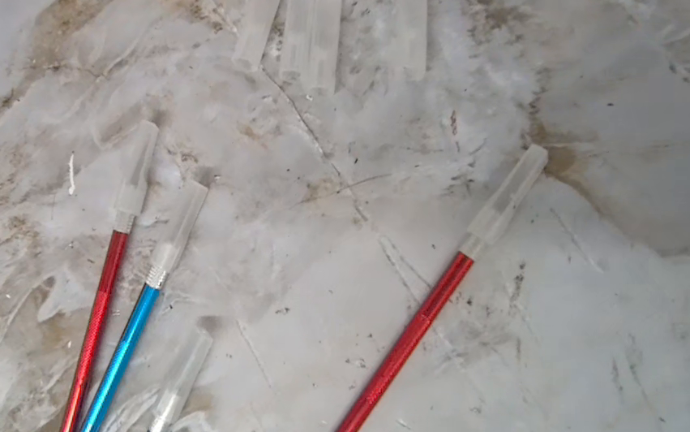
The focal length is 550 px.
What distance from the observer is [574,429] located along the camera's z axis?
23.0 cm

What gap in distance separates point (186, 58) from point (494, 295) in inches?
6.61

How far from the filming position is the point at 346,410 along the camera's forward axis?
0.764 feet

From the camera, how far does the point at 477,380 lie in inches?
9.17

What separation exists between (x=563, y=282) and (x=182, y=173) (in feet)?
0.549

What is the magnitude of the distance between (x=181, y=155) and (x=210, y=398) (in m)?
0.105

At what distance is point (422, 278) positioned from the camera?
23.8 centimetres

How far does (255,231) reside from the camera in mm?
242

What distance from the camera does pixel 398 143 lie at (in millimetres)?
244

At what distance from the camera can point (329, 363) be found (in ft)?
0.771

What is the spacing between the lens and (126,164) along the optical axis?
248 mm

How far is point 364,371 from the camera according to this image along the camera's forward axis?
9.22 inches

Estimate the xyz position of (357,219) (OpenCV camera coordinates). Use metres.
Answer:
(0.003, 0.002, 0.241)

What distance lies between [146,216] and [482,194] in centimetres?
14.9

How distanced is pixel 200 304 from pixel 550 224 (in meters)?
0.150

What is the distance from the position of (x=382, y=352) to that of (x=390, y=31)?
0.423 feet

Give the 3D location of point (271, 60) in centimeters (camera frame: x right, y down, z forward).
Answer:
(-3.6, -6.5, 25.0)

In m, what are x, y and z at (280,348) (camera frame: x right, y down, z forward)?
(-0.030, 0.055, 0.236)

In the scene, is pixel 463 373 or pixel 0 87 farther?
pixel 0 87
